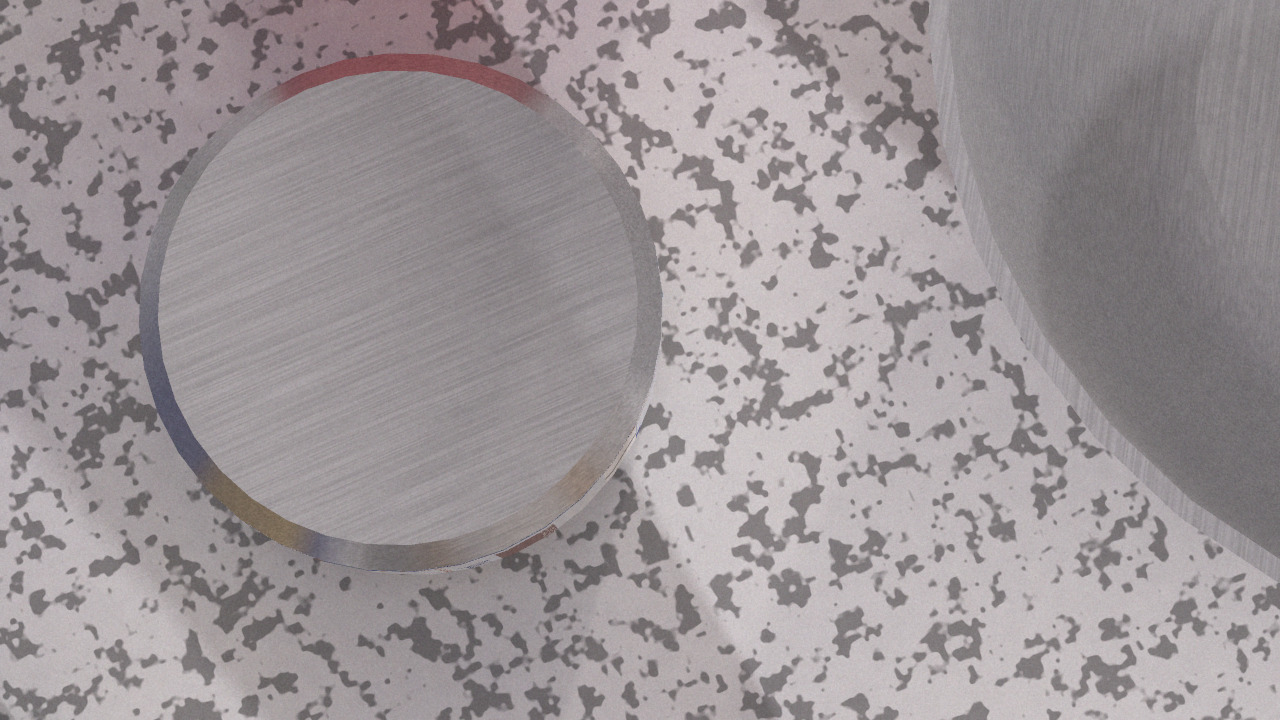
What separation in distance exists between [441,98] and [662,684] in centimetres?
10.8

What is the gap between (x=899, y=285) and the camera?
0.370 metres

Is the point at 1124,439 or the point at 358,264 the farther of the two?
the point at 358,264

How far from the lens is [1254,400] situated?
35.3cm

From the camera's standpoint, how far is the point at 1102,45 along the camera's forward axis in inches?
14.32

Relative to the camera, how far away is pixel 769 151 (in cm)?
37.3

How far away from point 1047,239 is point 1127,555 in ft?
0.201

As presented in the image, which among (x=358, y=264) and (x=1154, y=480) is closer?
(x=1154, y=480)

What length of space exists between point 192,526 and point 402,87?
0.287 ft

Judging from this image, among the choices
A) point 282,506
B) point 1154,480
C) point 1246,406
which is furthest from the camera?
point 1246,406

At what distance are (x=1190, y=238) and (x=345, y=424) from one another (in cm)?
15.1

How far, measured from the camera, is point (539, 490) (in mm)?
331

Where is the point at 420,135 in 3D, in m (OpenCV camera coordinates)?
(-0.036, -0.036, 0.338)

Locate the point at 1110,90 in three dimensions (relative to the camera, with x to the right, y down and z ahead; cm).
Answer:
(8.2, -4.7, 36.5)

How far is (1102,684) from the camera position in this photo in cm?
36.2

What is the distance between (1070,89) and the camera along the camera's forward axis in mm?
358

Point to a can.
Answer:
(402, 314)

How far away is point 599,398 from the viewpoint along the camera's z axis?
13.09 inches
